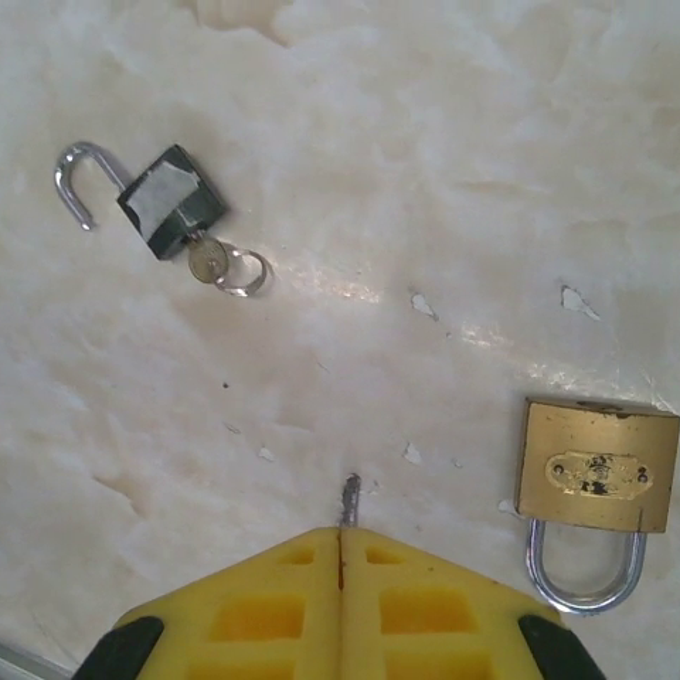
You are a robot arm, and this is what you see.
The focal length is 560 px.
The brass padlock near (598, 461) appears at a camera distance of 17.9 cm.
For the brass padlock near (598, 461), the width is 4.8 cm.
